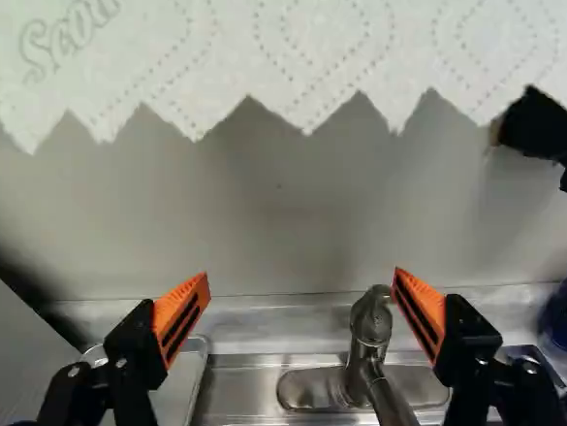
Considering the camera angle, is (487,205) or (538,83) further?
(487,205)

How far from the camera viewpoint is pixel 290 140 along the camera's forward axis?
10.34 inches

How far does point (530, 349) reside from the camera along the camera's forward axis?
1.143 ft

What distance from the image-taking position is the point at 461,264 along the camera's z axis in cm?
34.4

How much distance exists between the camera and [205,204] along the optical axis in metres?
0.313

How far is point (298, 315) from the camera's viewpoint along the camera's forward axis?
0.389 m

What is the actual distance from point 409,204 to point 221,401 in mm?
409

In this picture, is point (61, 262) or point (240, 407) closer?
point (240, 407)

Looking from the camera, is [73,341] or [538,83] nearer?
[538,83]

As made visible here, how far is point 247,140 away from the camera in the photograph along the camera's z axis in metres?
0.265

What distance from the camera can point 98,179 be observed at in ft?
0.996

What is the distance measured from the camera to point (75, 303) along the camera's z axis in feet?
1.417

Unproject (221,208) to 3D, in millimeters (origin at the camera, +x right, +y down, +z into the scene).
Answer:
(-82, -6, 315)

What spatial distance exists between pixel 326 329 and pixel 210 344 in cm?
21.5

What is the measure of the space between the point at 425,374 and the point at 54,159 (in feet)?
1.949

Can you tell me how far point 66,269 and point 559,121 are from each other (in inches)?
26.47

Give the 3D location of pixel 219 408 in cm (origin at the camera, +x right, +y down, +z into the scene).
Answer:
(-9.9, 30.0, 34.6)

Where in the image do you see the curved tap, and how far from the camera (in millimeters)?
[371, 325], 244 millimeters
